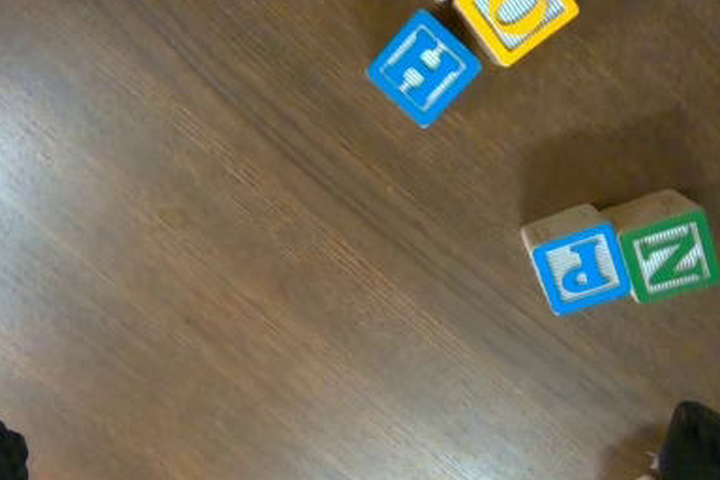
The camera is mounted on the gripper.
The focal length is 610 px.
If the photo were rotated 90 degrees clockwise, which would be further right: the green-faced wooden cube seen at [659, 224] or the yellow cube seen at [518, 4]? the yellow cube
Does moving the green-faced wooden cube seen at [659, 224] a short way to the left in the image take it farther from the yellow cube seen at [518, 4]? no
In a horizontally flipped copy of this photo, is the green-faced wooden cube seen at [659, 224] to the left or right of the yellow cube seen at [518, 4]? left
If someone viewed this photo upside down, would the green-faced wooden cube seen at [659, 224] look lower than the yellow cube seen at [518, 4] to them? no
